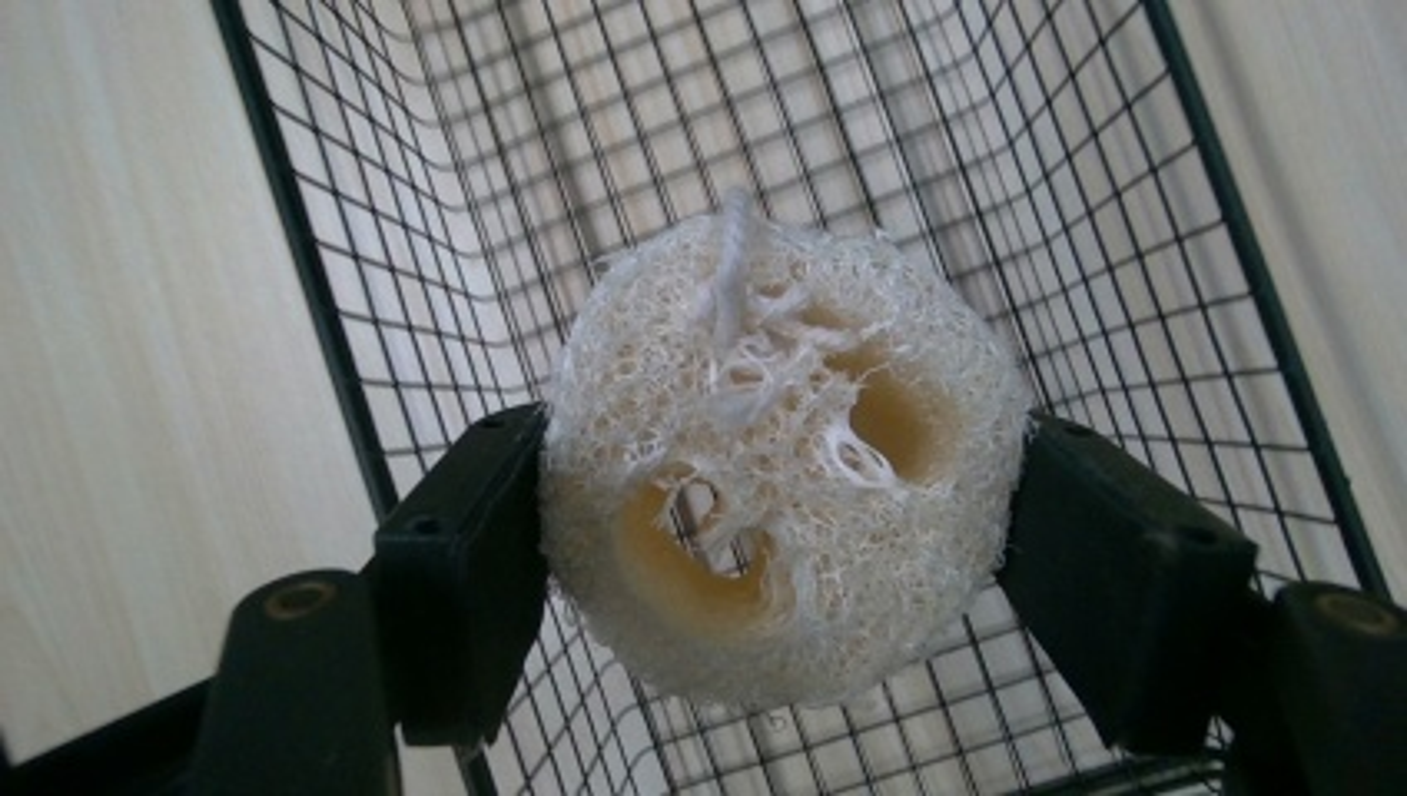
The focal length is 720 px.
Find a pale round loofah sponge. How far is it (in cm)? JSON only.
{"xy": [794, 399], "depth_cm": 8.2}
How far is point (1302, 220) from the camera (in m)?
0.18
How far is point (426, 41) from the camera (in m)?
0.20
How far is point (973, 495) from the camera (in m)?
0.09
